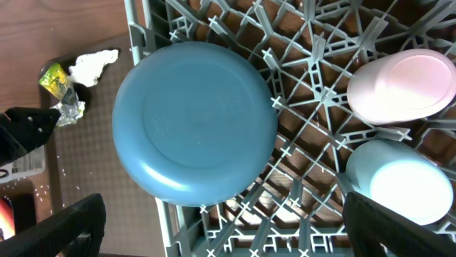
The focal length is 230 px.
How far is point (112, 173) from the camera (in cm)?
43.1
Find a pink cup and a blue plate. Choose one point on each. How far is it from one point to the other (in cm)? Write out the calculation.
Pink cup: at (399, 86), depth ≈ 19.2 cm
Blue plate: at (196, 121), depth ≈ 24.5 cm
Offset across the image ≈ 17.9 cm
Depth offset = 24.5 − 19.2 = 5.3 cm
Total distance = √(offset across the image² + depth offset²) = √(17.9² + 5.3²) = 18.7 cm
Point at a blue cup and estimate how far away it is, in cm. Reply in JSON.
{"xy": [392, 182], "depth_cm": 19.7}
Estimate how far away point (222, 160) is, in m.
0.24
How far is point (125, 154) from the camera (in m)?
0.24
